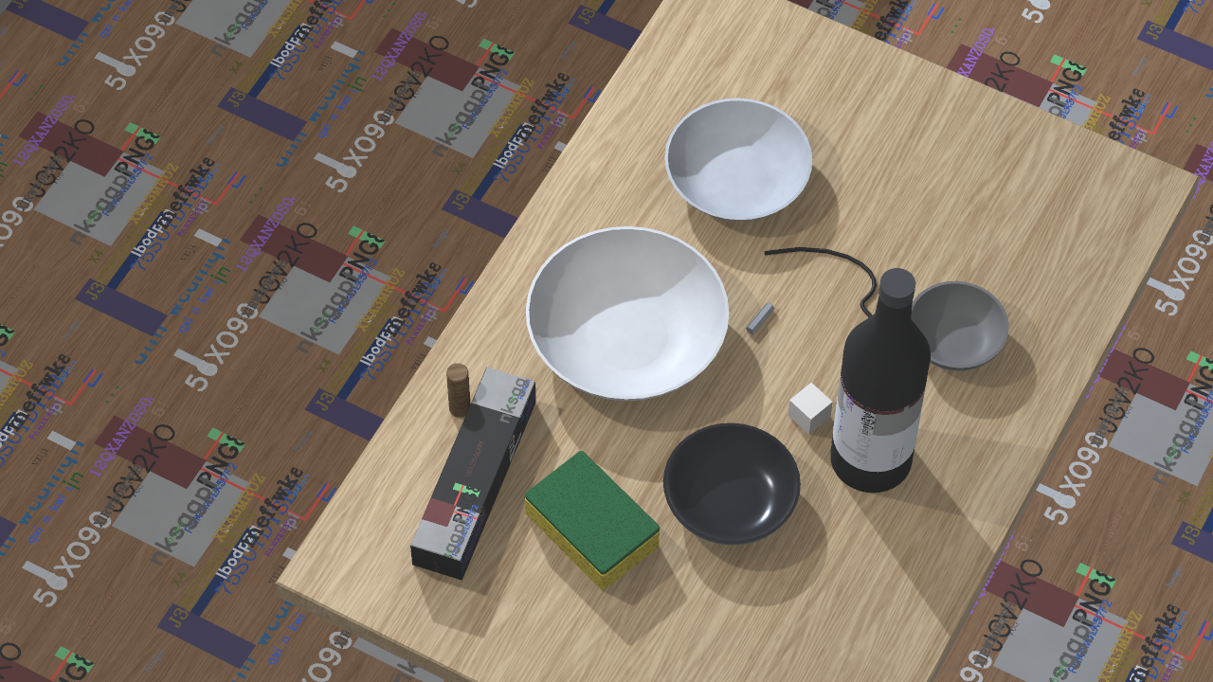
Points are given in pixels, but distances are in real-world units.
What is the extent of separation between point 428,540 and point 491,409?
5.73 inches

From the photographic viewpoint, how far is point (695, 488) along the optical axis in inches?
115.45

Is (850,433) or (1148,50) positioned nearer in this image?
(850,433)

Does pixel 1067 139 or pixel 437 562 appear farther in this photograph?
pixel 1067 139

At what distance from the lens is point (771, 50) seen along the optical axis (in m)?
3.20

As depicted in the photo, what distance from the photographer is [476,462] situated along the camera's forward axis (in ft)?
9.53

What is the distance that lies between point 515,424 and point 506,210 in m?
1.17

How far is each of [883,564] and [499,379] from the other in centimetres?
39.1

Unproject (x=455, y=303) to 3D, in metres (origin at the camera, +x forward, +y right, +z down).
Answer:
(4.001, -0.189, -0.047)

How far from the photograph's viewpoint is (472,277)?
4.02m

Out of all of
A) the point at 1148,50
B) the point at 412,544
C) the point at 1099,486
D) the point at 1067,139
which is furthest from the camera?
the point at 1148,50

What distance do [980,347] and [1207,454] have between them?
3.177ft

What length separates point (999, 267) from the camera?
10.050 feet

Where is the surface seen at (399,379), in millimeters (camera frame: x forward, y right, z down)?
(3944, -255, 47)

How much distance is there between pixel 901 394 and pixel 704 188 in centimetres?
40.7

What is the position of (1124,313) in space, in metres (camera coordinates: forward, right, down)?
(3.037, 0.492, -0.027)

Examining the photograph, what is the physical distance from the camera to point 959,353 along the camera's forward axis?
3.01m

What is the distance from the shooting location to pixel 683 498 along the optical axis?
292.1cm

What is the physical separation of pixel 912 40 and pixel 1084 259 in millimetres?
1192

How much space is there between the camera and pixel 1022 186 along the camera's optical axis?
3.11 metres

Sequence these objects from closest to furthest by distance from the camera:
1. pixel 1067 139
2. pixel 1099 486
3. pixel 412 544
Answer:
pixel 412 544 < pixel 1067 139 < pixel 1099 486

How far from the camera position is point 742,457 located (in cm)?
294.5
